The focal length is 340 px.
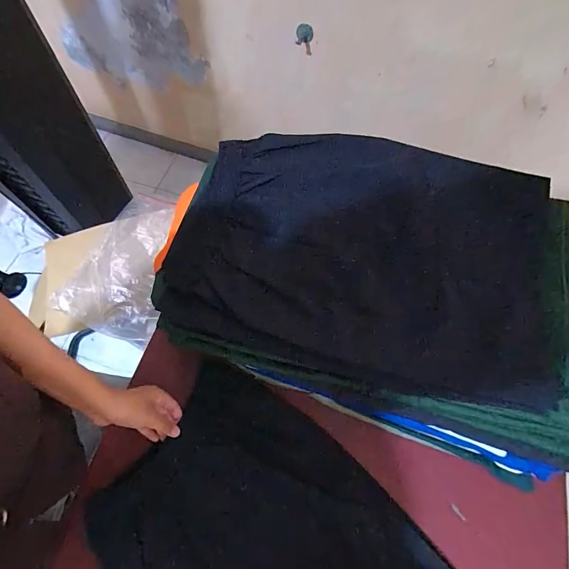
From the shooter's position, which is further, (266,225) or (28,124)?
(28,124)

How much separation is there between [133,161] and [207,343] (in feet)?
5.11

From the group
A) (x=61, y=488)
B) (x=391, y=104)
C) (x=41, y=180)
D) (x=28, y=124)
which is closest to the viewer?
(x=61, y=488)

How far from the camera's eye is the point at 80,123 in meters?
0.88

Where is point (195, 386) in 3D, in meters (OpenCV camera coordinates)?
(-0.136, 0.151, 0.521)

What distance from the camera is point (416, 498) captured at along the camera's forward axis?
1.680 ft

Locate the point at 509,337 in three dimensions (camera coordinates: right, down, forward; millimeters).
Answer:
(249, 57, 400)

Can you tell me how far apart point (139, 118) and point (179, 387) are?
1.34 m

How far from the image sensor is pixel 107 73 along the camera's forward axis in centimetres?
130.4

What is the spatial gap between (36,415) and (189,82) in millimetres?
1199

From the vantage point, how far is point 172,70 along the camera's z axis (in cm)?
115.1

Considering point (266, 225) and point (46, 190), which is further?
point (46, 190)

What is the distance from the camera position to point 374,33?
96.2 centimetres

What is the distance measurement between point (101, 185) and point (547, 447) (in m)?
1.12

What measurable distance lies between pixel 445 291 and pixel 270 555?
407 millimetres

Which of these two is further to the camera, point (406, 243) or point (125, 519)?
point (125, 519)

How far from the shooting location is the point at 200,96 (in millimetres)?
1184

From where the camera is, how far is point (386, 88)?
1.23 m

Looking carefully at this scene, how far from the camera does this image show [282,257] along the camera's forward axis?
1.411ft

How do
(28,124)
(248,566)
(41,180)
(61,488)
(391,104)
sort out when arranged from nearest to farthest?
(61,488) → (248,566) → (28,124) → (41,180) → (391,104)

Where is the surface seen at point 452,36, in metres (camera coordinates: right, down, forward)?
(0.478, -0.712, 0.946)

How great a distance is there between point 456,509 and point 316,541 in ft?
0.66

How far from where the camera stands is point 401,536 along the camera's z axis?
1.579 feet
